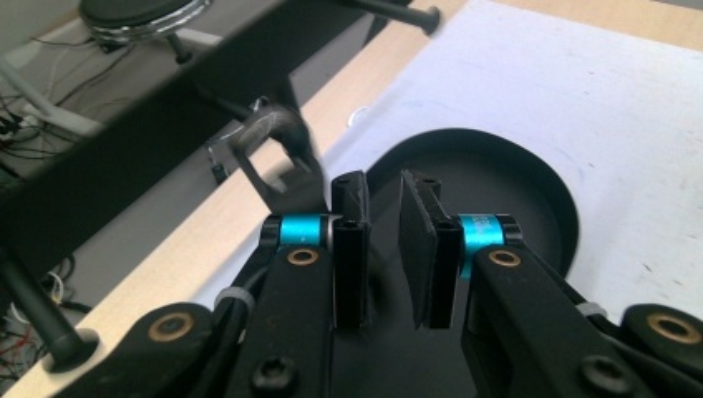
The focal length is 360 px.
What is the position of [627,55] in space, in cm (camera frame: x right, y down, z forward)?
(29.2, -15.0, 37.4)

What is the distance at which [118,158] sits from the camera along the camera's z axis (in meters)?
0.100

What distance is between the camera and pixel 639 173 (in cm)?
30.3

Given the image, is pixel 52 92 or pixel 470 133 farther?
pixel 52 92

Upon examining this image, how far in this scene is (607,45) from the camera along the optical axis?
385 millimetres

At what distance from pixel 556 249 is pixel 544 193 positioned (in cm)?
4.6

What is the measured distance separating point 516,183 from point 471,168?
3.7cm

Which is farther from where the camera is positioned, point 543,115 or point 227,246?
point 543,115

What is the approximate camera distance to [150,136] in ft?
0.340

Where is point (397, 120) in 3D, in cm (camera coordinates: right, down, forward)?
(4.8, -8.0, 36.7)

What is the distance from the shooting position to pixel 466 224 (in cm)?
8.7

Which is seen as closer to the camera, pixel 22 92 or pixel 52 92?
pixel 22 92

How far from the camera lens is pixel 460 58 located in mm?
418

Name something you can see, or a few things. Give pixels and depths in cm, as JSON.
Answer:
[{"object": "black binder clip", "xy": [271, 153], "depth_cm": 36.1}]

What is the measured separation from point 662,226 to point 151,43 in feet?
5.878

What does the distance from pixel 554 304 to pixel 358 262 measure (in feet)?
0.135

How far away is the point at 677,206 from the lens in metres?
0.282

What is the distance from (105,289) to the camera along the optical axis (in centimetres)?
98.9
